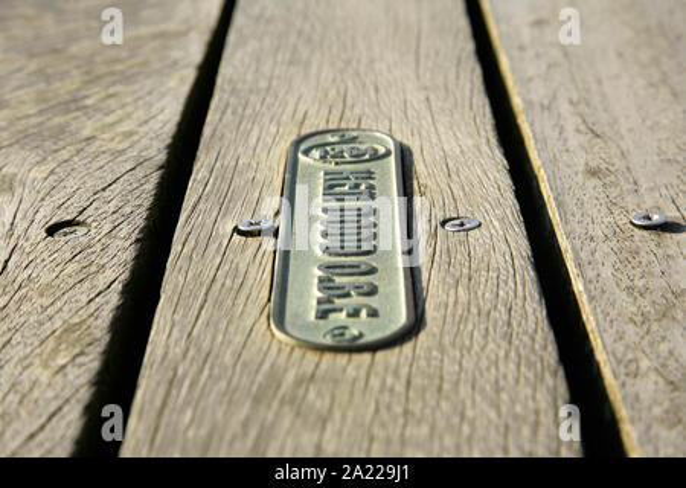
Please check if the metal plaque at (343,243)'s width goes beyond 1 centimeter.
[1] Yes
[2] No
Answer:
[1]
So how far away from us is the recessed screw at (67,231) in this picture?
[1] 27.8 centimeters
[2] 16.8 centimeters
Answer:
[1]
